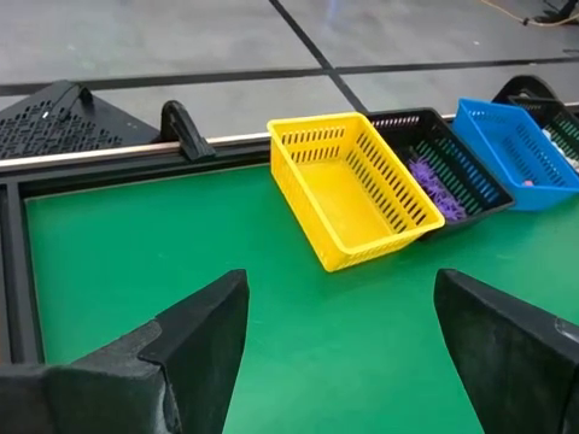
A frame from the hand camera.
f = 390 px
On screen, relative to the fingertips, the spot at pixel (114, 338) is lower.
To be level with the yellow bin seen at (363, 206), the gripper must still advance 275 mm.
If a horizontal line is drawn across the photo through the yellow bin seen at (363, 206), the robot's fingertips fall below it.
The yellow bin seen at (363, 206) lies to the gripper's right.
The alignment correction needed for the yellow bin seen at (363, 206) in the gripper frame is 47 mm right and 65 mm down.
